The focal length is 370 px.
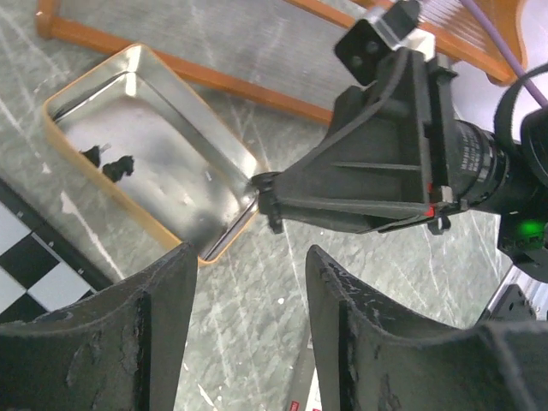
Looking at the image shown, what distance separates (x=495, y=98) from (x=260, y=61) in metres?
0.440

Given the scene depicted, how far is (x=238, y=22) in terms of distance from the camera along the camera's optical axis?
465 millimetres

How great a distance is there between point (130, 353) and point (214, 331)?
0.294 metres

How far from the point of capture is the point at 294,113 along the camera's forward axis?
44.8 cm

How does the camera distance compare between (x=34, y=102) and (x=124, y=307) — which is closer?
(x=124, y=307)

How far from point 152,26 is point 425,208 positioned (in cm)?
36.0

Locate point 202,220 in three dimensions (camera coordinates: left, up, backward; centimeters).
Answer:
(7.3, -1.5, -37.6)

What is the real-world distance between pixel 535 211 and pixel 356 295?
237mm

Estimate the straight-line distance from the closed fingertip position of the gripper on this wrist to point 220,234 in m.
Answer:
0.237

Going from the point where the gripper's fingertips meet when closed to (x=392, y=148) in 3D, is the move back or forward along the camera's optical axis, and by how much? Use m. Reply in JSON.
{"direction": "forward", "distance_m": 0.063}

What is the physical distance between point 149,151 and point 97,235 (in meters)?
0.097

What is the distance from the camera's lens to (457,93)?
2.236ft

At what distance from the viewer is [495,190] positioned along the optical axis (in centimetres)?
24.6

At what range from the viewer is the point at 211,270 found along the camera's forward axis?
36.9cm

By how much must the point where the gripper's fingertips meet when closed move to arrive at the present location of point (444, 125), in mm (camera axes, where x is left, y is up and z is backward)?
(-107, 64, -63)

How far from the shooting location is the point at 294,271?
41.5cm

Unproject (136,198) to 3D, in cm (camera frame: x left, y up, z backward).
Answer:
(13.1, 0.7, -34.9)

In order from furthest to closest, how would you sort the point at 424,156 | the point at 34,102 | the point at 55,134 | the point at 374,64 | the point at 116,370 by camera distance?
1. the point at 34,102
2. the point at 55,134
3. the point at 374,64
4. the point at 424,156
5. the point at 116,370

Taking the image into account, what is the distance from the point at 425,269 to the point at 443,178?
0.345 metres

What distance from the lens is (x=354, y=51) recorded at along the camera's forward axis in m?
0.271

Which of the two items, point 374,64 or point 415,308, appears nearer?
point 374,64

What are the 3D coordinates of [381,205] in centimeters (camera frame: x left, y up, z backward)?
(-5.5, 0.0, -19.1)

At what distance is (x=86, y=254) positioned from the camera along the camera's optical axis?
1.043 feet

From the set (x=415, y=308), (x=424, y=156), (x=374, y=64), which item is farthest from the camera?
(x=415, y=308)

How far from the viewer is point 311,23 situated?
0.528m

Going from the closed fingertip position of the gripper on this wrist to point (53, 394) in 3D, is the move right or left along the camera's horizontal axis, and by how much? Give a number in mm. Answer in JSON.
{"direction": "left", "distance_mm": 24}

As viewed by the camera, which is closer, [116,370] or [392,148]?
[116,370]
